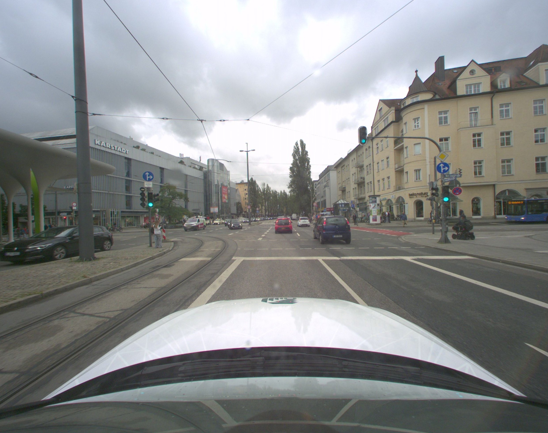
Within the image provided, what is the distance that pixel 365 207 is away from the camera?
167 feet

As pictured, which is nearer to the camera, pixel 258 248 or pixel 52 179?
pixel 258 248

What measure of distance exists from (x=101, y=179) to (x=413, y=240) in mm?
59009

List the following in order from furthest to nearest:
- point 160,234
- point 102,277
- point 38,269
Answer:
point 160,234 → point 38,269 → point 102,277

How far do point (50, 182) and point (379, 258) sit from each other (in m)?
25.0

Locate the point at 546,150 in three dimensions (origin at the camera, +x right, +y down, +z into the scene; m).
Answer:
(35.94, -8.60, 27.89)

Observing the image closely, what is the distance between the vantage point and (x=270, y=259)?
303 inches

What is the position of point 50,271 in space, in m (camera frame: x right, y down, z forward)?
(-6.53, 1.57, 6.33)

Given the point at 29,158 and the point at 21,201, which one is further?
the point at 21,201

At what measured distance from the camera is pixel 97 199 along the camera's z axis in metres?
46.7

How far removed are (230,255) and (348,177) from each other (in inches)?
2352

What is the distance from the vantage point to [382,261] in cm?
720

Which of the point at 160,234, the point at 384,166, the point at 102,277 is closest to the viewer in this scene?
the point at 102,277

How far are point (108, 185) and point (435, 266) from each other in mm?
60958

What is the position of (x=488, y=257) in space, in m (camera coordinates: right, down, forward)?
(7.54, 1.42, 7.46)

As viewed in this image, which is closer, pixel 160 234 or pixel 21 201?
pixel 160 234

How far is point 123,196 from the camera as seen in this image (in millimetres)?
52786

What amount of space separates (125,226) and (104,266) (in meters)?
58.0

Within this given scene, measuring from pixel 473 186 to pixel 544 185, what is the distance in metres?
8.08

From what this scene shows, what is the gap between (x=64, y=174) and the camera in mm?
18594

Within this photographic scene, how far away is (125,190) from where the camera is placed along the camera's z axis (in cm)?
5597

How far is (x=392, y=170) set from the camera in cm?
3846

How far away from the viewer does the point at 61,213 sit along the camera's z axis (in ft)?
126
